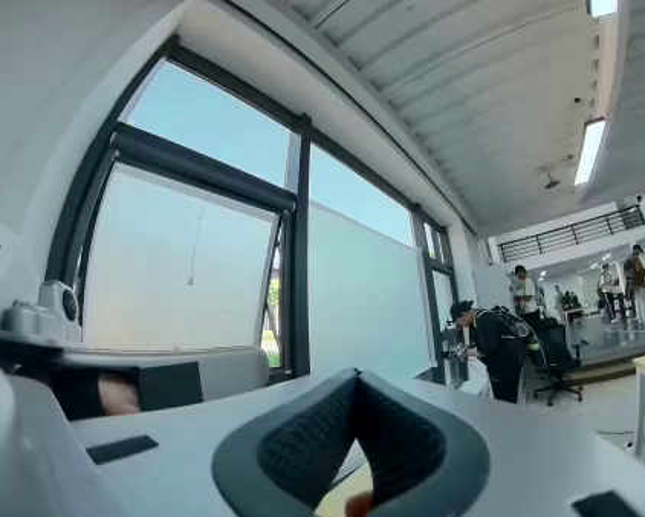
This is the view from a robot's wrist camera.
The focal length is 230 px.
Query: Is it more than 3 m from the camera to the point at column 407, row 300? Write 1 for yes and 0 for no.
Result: 0
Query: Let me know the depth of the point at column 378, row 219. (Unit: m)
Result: From the viewpoint of this photo, the point at column 378, row 219 is 2.00 m away.
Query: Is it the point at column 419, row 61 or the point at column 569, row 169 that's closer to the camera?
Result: Of the point at column 419, row 61 and the point at column 569, row 169, the one in front from the camera's view is the point at column 419, row 61.
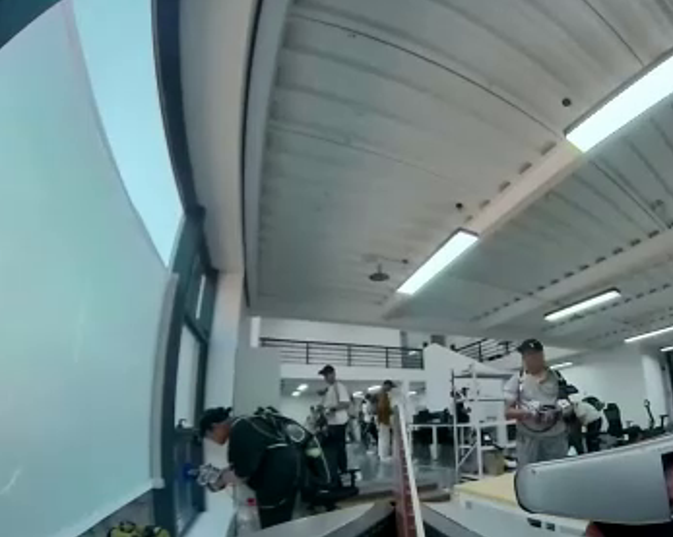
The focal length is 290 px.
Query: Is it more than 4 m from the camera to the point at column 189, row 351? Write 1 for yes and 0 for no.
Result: 0
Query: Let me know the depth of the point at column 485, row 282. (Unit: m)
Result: From the viewpoint of this photo, the point at column 485, row 282 is 3.50 m away.
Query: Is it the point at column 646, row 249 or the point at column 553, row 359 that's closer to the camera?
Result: Of the point at column 646, row 249 and the point at column 553, row 359, the one in front from the camera's view is the point at column 646, row 249.
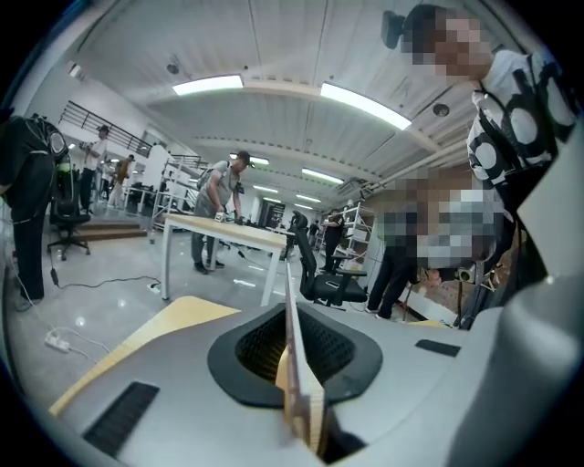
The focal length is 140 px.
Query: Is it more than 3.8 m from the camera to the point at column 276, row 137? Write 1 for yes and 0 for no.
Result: 0
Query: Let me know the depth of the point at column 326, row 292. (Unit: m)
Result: From the viewpoint of this photo, the point at column 326, row 292 is 1.09 m away.
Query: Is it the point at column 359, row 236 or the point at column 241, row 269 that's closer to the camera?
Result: Of the point at column 359, row 236 and the point at column 241, row 269, the one in front from the camera's view is the point at column 241, row 269.
